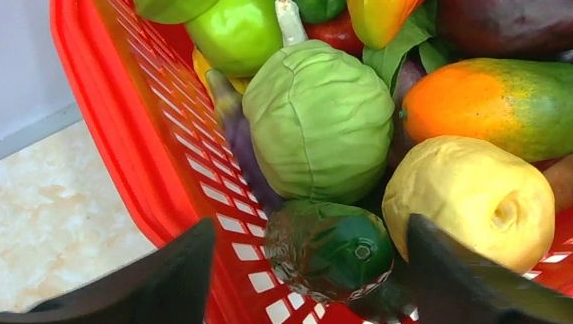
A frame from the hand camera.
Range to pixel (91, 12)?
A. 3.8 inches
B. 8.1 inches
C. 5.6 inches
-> B
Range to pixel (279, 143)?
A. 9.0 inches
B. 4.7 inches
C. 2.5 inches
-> A
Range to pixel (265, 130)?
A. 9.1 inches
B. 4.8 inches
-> A
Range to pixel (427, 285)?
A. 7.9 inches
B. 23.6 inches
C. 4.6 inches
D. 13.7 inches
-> C
